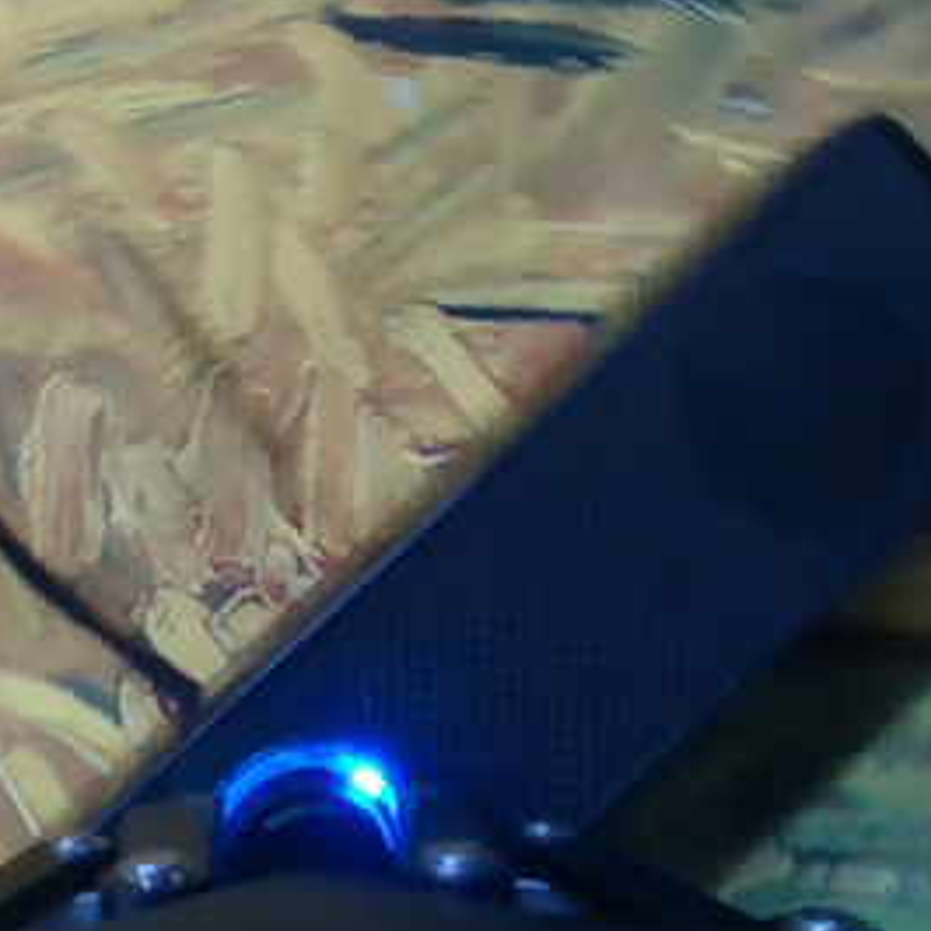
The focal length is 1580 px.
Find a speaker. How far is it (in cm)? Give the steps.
Pixel: (834, 369)
Edges: (502, 450), (732, 694)
Size in pixels = √((732 − 502)² + (694 − 450)²) = 335 px
True size ≈ 5.6 cm
Depth = focal length × true size ÷ size in pixels = 1580 × 5.6 ÷ 335 = 26.4 cm
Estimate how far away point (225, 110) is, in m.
0.323
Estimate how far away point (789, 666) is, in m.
0.317
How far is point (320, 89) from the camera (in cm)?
32.3
